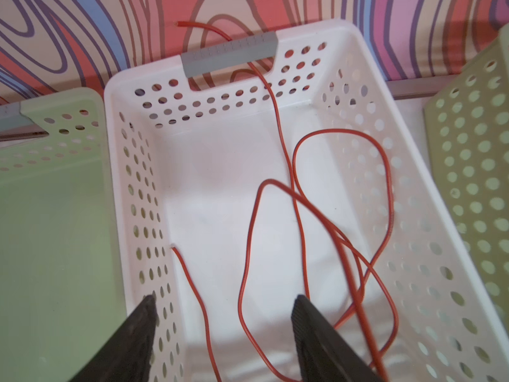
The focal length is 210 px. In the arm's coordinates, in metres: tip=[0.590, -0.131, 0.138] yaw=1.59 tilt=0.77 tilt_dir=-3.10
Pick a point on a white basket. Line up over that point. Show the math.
White basket: at (114, 138)
Spot straight below the gripper: (225, 283)
Error right in the picture ≈ -0.080 m
Error up in the picture ≈ 0.101 m
Picture right, in the arm's axes = (cos(yaw), sin(yaw)) = (cos(1.59), sin(1.59)) = (-0.019, 1.000)
Picture up, in the arm's axes = (-sin(yaw), cos(yaw)) = (-1.000, -0.019)
Move = error right * picture right + error up * picture up = -0.080 * (-0.019, 1.000) + 0.101 * (-1.000, -0.019) = (-0.099, -0.082) m
Target = tip + move = (0.590, -0.131) + (-0.099, -0.082) = (0.491, -0.213) m
Length of the move = sqrt((-0.099)^2 + (-0.082)^2) = 0.129 m
Lined up before the move (within 0.02 m)? 0.129 >= 0.02, so no
